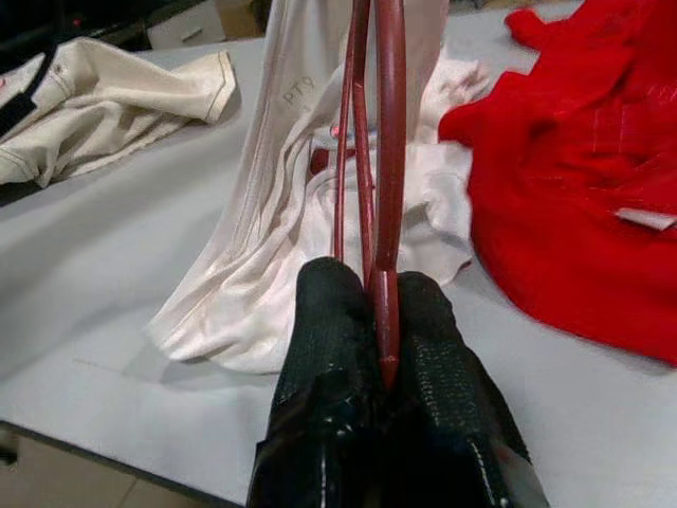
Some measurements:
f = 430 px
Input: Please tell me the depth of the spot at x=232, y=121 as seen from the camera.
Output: 47.4 cm.
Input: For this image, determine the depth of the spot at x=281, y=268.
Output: 24.2 cm.
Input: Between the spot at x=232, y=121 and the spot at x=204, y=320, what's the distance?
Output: 30.6 cm.
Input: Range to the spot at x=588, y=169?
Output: 26.1 cm.
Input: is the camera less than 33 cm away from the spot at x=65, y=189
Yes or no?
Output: No.
